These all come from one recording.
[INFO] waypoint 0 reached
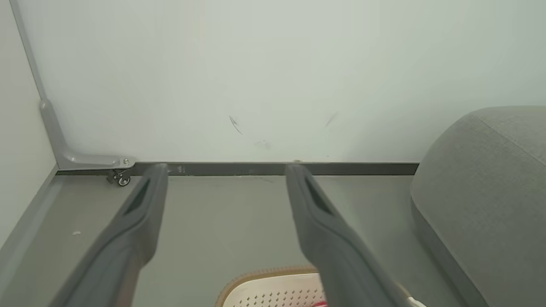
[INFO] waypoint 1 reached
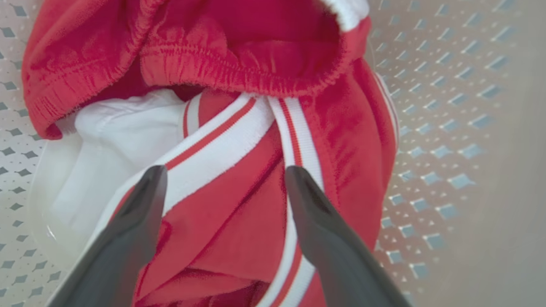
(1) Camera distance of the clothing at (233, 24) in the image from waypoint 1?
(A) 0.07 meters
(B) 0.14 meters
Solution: B
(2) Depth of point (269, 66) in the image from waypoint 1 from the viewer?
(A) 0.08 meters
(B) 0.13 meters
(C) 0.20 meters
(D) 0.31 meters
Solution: B
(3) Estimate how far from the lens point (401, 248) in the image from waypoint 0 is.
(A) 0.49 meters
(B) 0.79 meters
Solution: B
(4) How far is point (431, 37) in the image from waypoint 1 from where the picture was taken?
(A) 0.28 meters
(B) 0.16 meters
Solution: B
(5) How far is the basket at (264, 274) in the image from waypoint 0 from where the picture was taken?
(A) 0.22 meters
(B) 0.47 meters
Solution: B
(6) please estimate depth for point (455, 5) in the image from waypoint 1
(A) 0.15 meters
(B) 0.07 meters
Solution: A
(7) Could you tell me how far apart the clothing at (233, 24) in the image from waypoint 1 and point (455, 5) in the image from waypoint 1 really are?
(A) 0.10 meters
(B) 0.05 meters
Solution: A
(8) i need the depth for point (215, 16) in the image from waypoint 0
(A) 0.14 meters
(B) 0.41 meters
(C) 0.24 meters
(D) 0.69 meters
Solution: D
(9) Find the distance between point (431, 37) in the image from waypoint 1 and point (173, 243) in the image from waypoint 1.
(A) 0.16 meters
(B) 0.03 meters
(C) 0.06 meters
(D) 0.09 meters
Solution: A
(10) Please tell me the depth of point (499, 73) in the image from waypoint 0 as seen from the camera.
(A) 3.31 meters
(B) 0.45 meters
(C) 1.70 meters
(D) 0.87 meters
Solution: D
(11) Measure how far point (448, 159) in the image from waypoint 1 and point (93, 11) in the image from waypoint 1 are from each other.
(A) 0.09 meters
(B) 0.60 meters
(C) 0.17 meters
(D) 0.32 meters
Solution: C
